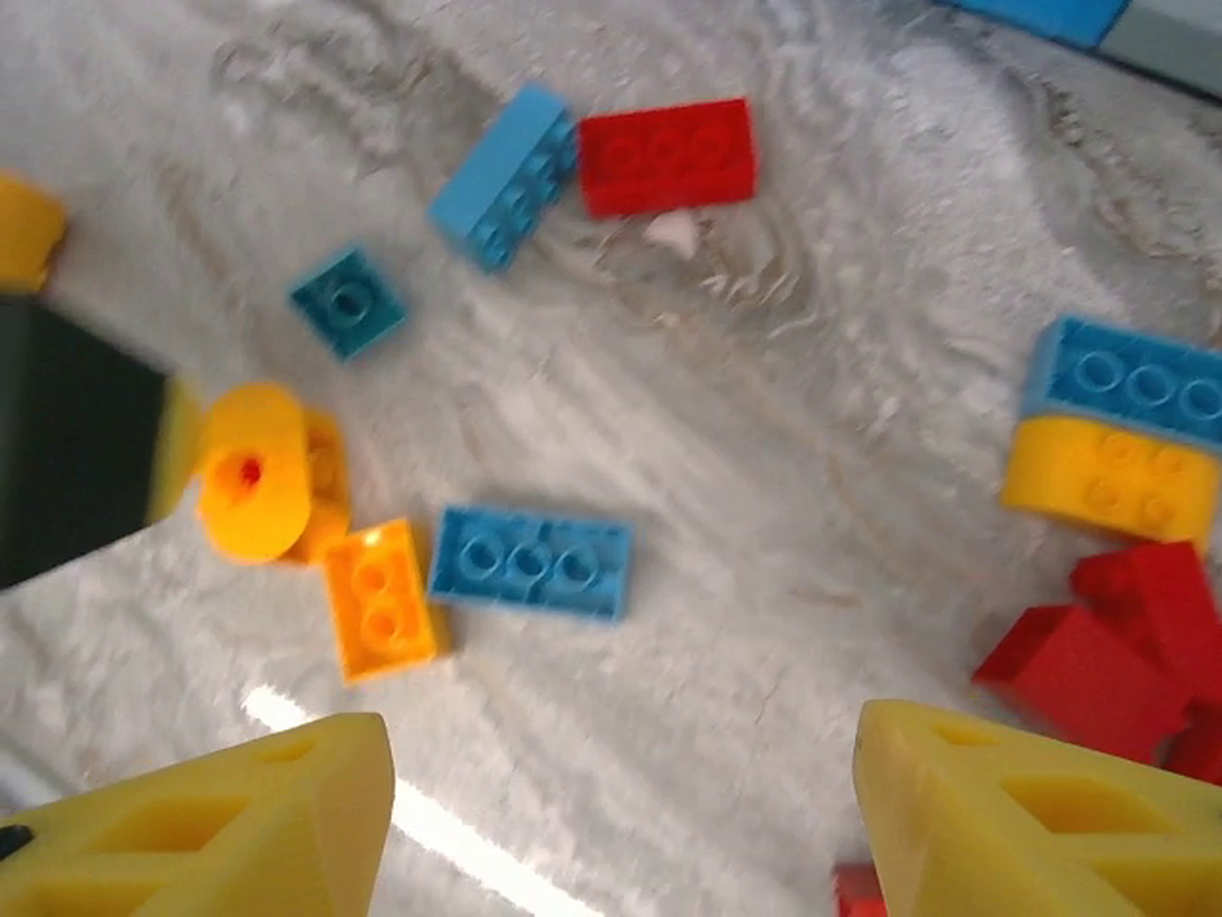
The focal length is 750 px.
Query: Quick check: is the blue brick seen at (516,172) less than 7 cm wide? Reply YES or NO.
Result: YES
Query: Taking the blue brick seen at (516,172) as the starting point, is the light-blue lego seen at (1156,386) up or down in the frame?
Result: down
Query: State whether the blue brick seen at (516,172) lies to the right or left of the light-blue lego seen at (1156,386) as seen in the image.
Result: left
